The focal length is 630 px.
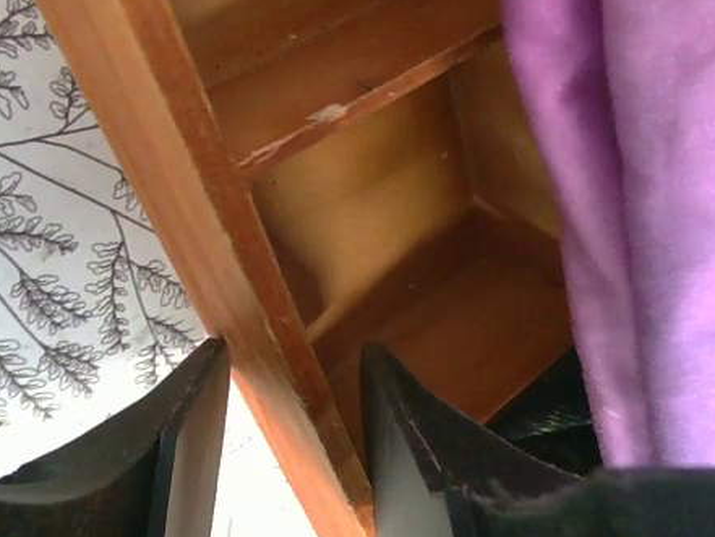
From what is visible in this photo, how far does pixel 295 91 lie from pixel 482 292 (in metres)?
0.089

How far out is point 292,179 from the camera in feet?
0.477

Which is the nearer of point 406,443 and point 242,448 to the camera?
point 406,443

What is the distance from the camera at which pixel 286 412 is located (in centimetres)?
12.6

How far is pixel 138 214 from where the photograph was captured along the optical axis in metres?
0.133

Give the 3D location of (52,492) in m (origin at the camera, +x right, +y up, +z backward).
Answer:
(-0.030, -0.022, -0.060)

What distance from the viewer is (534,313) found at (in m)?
0.170

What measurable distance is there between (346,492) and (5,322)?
3.05 inches

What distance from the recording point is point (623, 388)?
11.0 cm

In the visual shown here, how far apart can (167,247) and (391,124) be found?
0.063m

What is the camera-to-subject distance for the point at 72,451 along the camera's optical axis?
0.080 metres

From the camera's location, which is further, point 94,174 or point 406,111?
point 406,111

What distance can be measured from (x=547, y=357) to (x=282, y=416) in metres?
0.070

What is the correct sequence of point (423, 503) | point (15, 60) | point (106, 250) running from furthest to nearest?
point (106, 250), point (15, 60), point (423, 503)

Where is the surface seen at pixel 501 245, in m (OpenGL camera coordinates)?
(0.041, 0.006, -0.184)

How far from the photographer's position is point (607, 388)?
0.369 feet

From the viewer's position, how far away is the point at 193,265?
0.121 meters

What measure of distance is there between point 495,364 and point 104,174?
103mm

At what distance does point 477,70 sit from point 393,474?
0.101m

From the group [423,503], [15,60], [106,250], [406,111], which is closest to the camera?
[423,503]

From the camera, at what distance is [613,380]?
0.364ft

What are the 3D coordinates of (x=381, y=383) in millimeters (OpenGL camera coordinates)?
(4, -21, -115)
